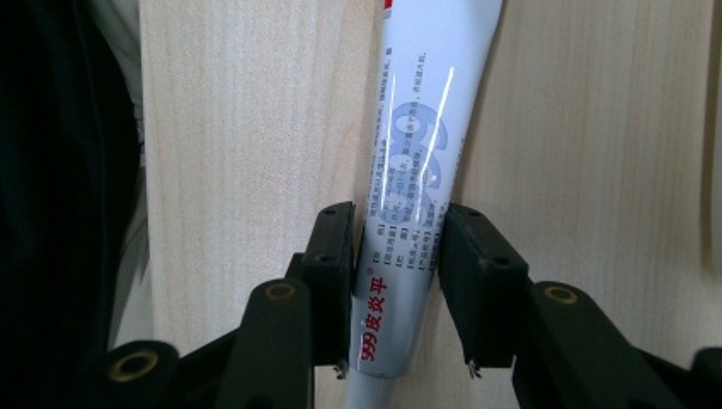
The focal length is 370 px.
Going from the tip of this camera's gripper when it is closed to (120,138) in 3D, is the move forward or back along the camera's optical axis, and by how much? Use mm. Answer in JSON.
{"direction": "forward", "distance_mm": 86}

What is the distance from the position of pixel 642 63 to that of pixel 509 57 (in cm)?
3.7

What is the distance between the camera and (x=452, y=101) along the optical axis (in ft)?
0.331

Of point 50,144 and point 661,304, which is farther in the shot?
point 50,144

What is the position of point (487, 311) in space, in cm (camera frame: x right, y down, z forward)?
(2.4, 2.0, 7.1)

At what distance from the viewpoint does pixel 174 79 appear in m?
0.118

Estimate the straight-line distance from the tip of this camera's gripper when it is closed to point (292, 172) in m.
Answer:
0.035

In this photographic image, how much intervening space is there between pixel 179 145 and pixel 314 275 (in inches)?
3.02

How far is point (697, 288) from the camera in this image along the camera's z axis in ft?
0.357

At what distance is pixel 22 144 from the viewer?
0.164 m

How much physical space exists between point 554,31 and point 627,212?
0.187 ft

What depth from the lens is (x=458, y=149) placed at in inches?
3.75

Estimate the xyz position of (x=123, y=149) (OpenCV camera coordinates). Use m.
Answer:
(-0.129, -0.030, 0.200)

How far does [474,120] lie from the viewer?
0.111 metres

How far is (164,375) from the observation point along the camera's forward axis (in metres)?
0.053

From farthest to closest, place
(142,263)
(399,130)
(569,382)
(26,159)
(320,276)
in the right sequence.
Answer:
(142,263)
(26,159)
(399,130)
(320,276)
(569,382)

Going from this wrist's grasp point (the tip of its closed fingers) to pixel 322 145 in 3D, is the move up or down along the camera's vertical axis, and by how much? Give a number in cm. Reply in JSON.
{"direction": "up", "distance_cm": 2.5}

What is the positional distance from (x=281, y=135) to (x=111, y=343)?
0.612ft

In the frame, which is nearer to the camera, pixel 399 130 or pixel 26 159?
pixel 399 130

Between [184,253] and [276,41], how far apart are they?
2.94 inches

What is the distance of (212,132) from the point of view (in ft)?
0.389

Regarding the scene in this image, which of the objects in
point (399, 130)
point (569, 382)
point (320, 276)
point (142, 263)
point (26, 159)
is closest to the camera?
point (569, 382)

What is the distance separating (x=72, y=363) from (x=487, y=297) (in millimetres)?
244

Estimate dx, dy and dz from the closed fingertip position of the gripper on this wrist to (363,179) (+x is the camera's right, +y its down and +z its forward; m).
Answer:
(-0.008, -0.014, 0.003)

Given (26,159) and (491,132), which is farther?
(26,159)

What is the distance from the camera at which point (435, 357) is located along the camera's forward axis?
0.390 ft

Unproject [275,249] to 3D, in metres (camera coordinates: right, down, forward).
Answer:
(-0.028, 0.015, 0.120)
